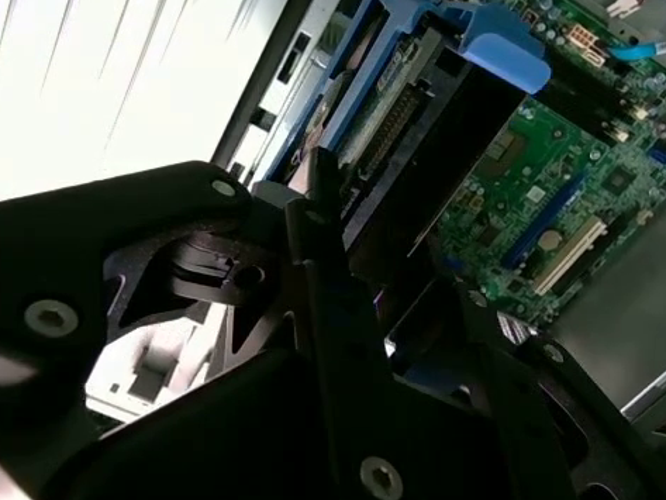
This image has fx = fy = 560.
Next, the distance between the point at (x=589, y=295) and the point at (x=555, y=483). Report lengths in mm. 481 millimeters
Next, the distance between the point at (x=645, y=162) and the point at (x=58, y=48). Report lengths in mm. 486 millimeters
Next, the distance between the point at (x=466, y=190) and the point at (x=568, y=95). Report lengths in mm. 107 millimeters
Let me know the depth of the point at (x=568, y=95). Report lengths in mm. 432 millimeters
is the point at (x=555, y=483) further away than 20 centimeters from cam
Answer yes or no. no
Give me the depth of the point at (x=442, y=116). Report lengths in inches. 4.9 inches
